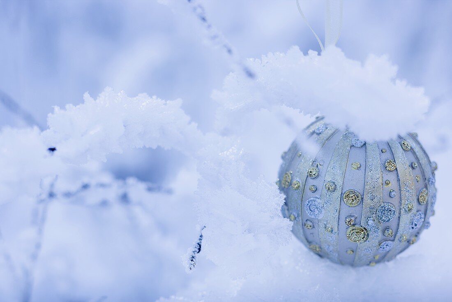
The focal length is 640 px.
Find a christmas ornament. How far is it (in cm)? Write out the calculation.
Position in the image: (357, 194)
Edge pixels: (277, 182), (433, 205)
Span in pixels = √((433 − 277)² + (205 − 182)²) = 158 px
Physical span ≈ 8.0 cm
Depth = focal length × physical span ÷ span in pixels = 640 × 8.0 ÷ 158 = 32.4 cm
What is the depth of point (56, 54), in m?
0.43
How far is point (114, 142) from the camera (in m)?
0.30
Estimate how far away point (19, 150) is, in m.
0.28
